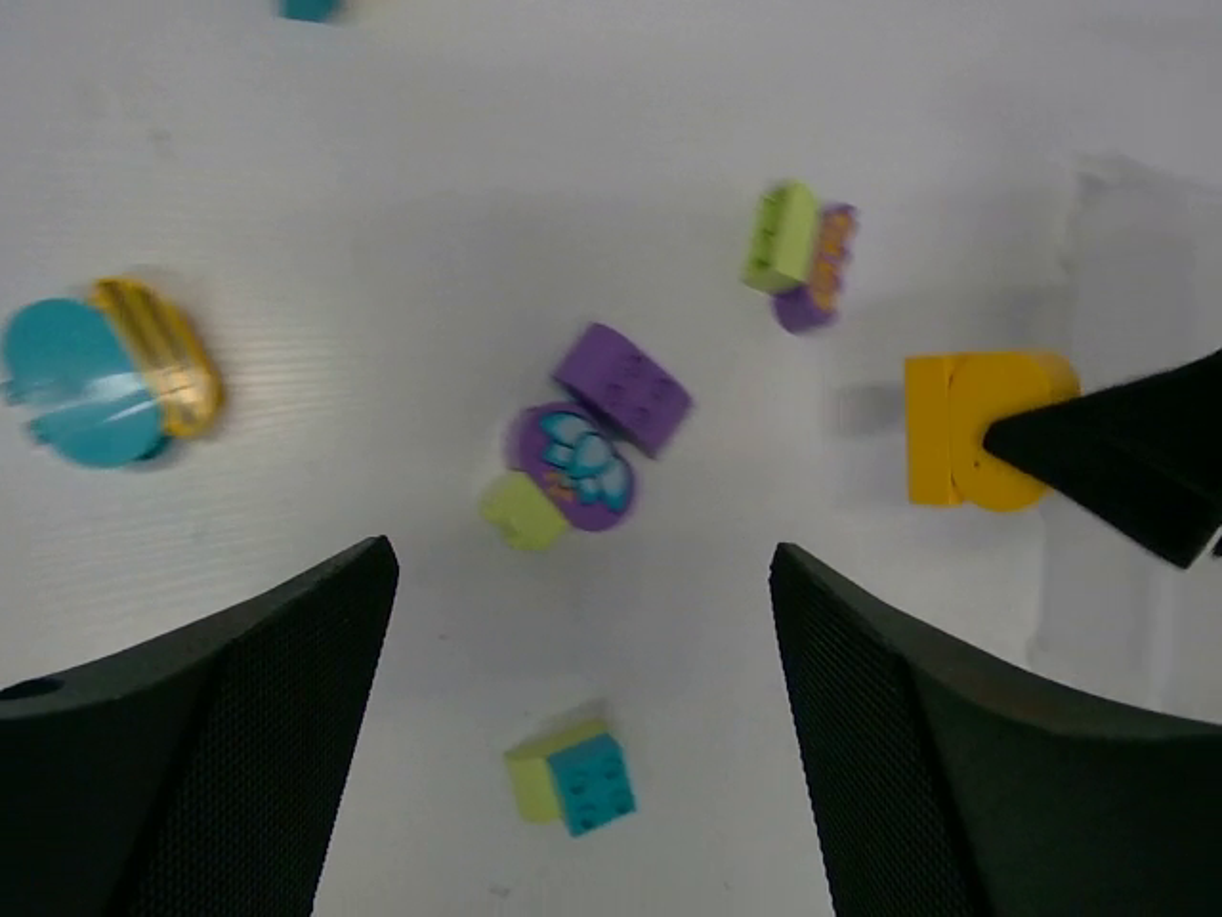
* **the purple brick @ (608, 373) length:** 6.0 centimetres
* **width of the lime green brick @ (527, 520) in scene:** 2.5 centimetres
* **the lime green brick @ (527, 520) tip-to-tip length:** 3.5 centimetres
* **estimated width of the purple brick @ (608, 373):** 3.5 centimetres
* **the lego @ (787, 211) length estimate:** 5.3 centimetres
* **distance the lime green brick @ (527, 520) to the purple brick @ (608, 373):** 7.2 centimetres
